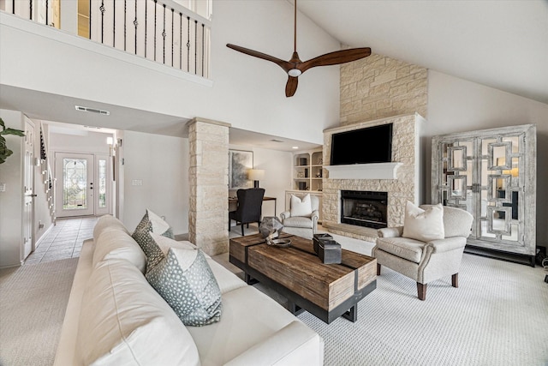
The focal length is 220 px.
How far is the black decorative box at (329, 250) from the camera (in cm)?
194.7
